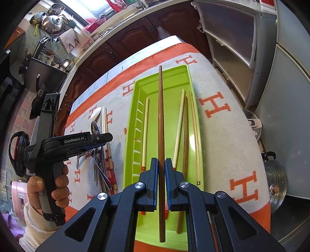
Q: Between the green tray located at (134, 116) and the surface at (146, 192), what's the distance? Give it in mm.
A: Approx. 162 mm.
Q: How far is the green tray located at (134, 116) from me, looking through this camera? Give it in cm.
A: Approx. 21.3 cm.
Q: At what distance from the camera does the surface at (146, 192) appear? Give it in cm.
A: Approx. 7.4 cm.
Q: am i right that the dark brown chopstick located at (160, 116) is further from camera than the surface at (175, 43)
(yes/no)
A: No.
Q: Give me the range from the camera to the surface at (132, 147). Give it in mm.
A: Approx. 197 mm.
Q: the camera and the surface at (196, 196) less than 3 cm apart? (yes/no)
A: No.
